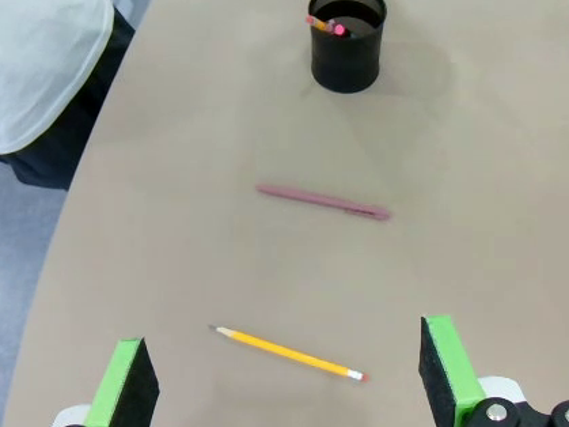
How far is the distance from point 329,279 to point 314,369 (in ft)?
0.295

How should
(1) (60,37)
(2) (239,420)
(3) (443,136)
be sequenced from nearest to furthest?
(2) (239,420) → (3) (443,136) → (1) (60,37)

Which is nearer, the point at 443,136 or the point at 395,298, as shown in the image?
the point at 395,298

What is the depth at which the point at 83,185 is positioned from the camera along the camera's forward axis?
1.793 feet

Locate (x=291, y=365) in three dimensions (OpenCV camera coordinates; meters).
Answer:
(0.007, 0.146, 0.460)

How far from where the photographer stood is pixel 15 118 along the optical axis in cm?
67.7

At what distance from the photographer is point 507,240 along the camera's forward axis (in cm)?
48.3

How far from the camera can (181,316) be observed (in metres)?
0.485

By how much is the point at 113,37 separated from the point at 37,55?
203 millimetres

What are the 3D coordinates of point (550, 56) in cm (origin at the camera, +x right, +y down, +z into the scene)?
(34.9, -20.4, 55.8)

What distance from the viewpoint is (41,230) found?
5.184 feet

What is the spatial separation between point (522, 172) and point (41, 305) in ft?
1.829

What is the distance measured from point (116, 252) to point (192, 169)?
0.409ft

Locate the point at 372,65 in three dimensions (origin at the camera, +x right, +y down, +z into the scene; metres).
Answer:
(0.099, -0.164, 0.527)

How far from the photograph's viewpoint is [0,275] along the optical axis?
1.532 meters

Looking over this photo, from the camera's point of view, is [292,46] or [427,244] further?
[292,46]

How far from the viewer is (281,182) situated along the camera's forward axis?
1.730ft

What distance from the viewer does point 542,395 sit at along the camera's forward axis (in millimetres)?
423

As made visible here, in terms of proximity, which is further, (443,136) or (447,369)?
(443,136)

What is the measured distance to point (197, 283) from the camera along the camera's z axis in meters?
0.496

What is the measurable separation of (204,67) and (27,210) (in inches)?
52.14

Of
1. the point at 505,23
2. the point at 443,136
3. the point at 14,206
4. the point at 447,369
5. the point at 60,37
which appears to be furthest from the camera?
the point at 14,206

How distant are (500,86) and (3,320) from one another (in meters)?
1.620
